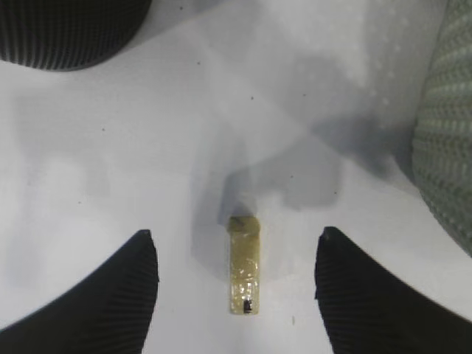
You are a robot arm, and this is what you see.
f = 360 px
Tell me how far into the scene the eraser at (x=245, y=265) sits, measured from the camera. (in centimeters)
13.5 centimeters.

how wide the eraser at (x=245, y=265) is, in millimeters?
11 millimeters.

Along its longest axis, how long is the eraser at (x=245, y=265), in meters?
0.037 meters.

